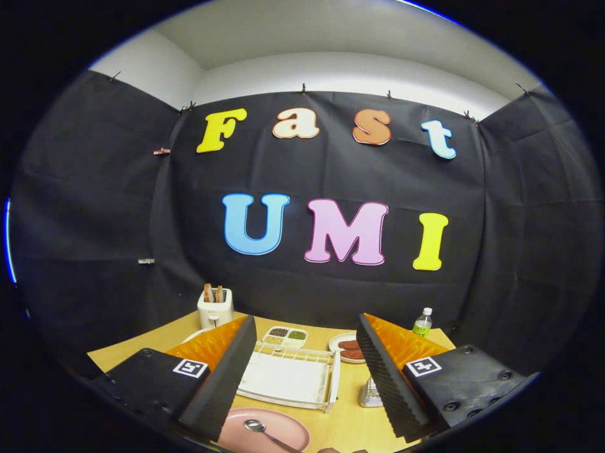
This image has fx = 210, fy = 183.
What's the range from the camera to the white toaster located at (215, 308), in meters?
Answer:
0.59 meters
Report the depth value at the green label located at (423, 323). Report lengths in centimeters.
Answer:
51 centimeters
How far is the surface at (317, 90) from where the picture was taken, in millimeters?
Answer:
950 millimeters
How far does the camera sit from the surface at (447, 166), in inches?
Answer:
33 inches
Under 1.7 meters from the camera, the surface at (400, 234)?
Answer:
yes
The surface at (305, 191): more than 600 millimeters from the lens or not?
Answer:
yes
